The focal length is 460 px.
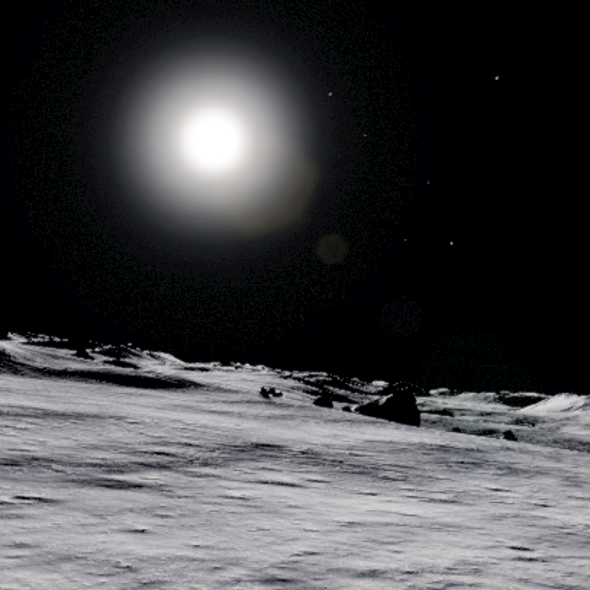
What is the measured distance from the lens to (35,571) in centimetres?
915

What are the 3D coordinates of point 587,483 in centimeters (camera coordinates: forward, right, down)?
(2795, 1914, 1248)

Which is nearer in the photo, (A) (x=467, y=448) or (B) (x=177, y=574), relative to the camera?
(B) (x=177, y=574)

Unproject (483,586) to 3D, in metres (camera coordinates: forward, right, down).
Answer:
(9.66, 4.12, 6.34)

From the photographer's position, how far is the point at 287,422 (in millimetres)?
46866

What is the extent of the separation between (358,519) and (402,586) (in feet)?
17.5

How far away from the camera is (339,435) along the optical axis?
40271 mm

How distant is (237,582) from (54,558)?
3556mm

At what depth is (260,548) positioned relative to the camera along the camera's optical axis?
36.7 feet

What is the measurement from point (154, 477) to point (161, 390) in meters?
55.7

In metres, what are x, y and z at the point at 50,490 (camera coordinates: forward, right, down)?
(15.39, -7.12, 5.94)

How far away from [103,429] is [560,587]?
25815 mm

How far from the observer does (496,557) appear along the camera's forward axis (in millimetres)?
11708

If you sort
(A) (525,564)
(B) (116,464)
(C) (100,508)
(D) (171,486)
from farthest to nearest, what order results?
(B) (116,464)
(D) (171,486)
(C) (100,508)
(A) (525,564)

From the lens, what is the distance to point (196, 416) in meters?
42.7

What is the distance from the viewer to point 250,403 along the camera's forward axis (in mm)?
66942

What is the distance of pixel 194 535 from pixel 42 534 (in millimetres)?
3201

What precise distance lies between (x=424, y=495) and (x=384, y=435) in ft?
84.4

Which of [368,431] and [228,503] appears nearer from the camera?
[228,503]

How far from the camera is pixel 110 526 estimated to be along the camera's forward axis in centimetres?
1216

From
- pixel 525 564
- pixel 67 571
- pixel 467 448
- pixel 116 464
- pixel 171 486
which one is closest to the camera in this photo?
pixel 67 571

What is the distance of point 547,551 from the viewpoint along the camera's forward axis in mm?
12605

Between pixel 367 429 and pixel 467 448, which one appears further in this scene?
pixel 367 429
